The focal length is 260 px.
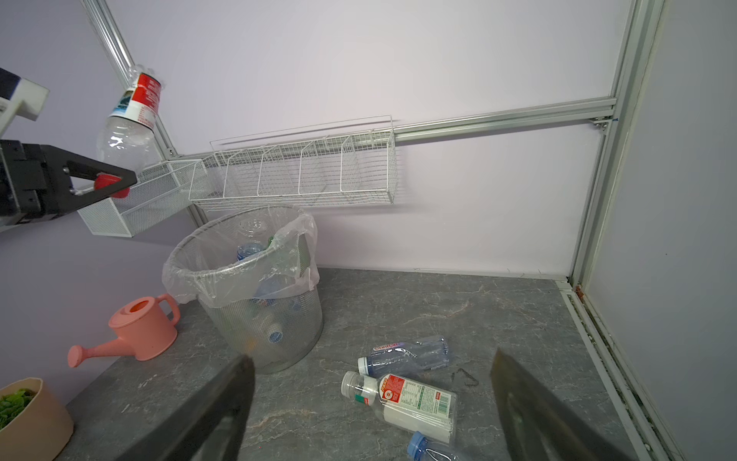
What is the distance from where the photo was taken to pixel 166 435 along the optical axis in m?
0.06

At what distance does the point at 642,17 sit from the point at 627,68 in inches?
2.80

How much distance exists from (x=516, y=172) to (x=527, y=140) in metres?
0.07

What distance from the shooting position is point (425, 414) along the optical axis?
40.5 cm

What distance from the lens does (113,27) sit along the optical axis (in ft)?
2.29

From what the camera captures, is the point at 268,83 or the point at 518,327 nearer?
the point at 518,327

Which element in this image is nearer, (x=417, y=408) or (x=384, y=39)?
(x=417, y=408)

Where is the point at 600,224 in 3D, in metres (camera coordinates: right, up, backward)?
(0.526, -0.007, -0.598)

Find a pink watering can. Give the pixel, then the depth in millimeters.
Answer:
[139,327], 630 millimeters

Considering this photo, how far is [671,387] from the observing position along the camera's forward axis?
42.4cm

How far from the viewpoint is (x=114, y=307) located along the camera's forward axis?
72.0 cm

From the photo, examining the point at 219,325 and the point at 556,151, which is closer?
the point at 219,325

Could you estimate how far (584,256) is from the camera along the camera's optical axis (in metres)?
0.65

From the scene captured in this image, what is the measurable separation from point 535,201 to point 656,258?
23.7cm

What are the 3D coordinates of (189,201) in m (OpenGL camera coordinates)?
(-0.537, 0.055, -0.759)

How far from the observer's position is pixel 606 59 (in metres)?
0.49

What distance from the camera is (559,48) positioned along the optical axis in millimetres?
497

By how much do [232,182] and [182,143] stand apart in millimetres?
194
